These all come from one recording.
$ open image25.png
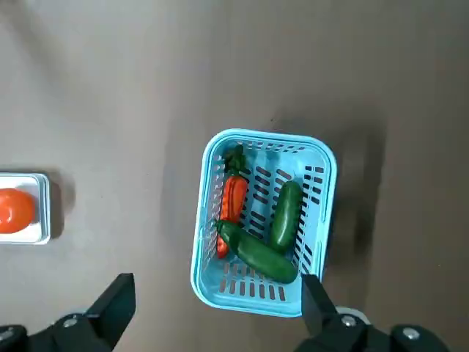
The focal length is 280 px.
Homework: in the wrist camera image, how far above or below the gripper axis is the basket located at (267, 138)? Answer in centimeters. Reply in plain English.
From the hand camera's perspective, the basket located at (267, 138) is offset from the gripper centerline by 8.1 centimeters up.
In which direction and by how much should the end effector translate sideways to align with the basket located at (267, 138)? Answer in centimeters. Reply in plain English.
The left-right offset of the basket located at (267, 138) with respect to the end effector is 5.5 centimeters to the right.
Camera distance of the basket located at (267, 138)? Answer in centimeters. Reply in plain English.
The camera is separated from the basket located at (267, 138) by 41.6 centimeters.
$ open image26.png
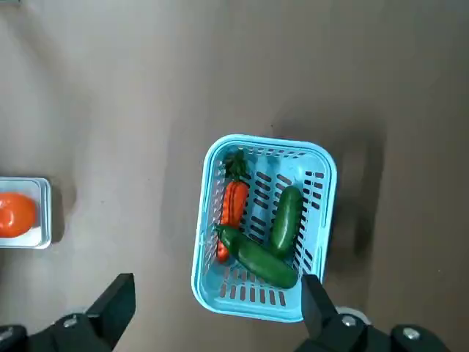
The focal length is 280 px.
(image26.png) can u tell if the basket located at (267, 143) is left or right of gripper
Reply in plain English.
Horizontally, the basket located at (267, 143) is offset from the gripper to the right.
